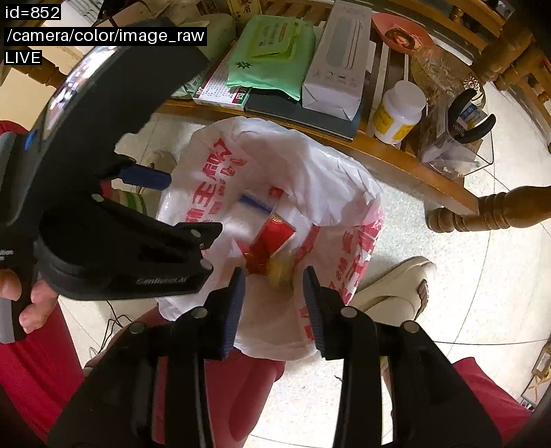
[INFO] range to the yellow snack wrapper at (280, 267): 376 millimeters
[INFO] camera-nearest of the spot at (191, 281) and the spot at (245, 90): the spot at (191, 281)
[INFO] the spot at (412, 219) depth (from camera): 391 millimeters
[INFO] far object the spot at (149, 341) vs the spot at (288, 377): the spot at (288, 377)
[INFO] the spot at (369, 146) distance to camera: 244 millimeters
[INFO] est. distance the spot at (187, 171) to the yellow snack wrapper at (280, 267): 232 millimeters
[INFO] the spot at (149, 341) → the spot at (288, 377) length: 478 millimeters
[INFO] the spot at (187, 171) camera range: 230 millimeters
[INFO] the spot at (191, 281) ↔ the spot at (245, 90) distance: 257 millimeters
